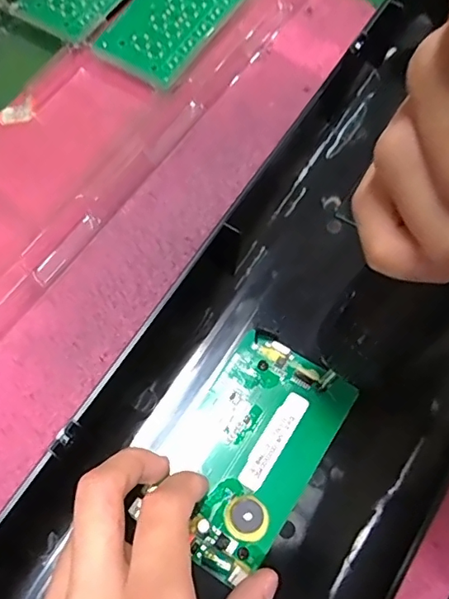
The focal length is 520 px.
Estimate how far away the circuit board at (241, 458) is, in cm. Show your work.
Opposite edges: (313, 362), (193, 562)
Actual span ≈ 10.6 cm
Apparent span = √((313 - 193)² + (562 - 362)²) = 233 px
Depth = focal length · actual span / apparent span = 520 · 10.6 / 233 = 23.7 cm
